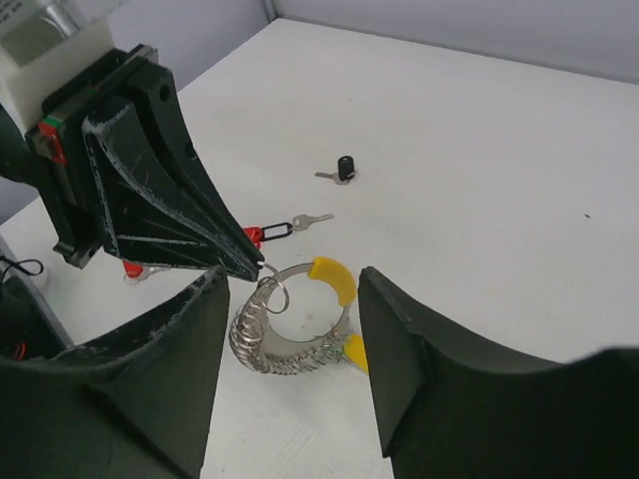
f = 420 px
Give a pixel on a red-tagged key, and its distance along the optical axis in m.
<280, 227>, 0.531 metres
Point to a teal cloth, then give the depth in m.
not in view
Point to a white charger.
not in the image
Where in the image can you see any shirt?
no shirt in this image
